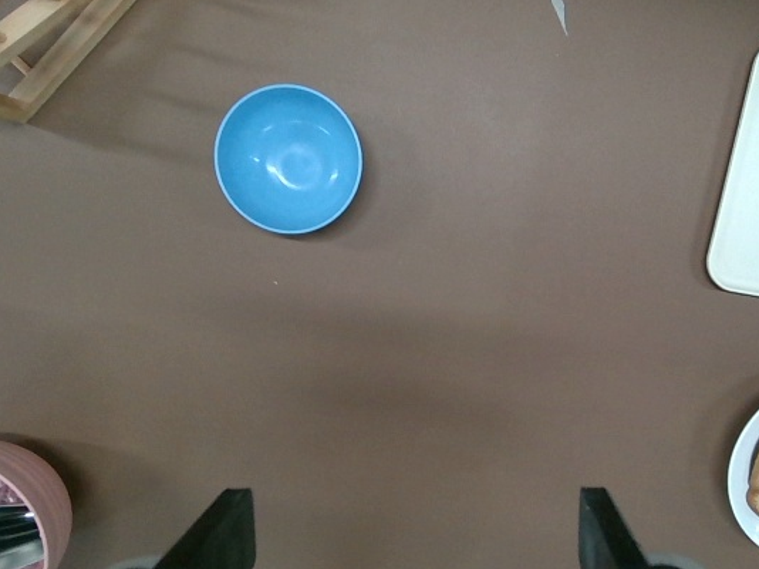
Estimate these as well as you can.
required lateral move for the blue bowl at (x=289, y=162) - Left
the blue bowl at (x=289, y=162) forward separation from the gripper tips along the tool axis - 38.8 centimetres
